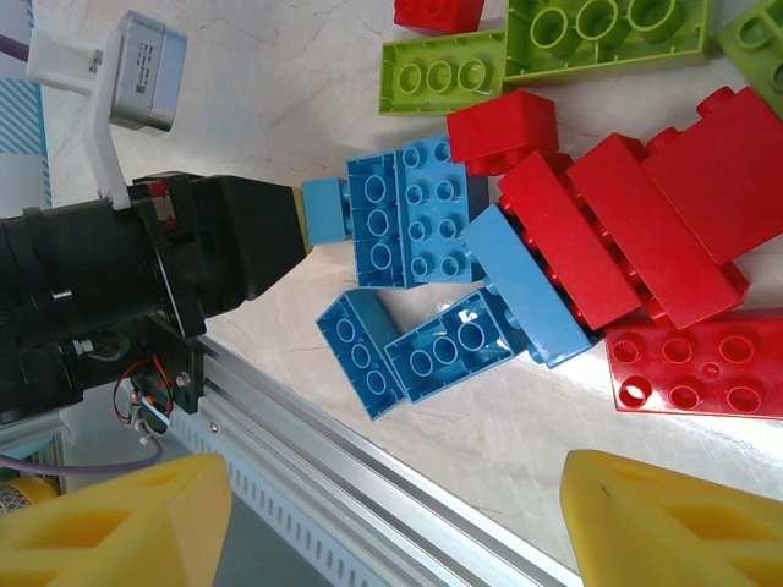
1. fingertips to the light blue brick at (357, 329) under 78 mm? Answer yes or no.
no
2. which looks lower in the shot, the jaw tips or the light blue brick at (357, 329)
the jaw tips
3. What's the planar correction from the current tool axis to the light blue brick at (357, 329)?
left 17 mm, then down 56 mm
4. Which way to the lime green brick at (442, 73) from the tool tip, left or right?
right
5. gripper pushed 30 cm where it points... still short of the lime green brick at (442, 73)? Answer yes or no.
no
